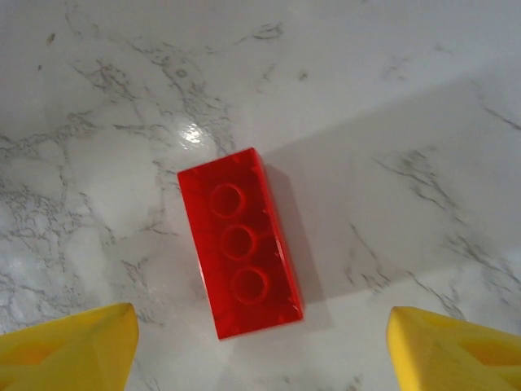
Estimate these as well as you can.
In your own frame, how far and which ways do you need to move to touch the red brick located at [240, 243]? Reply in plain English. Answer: The move is 0.8 cm left, 0.8 cm up and 3.0 cm forward.
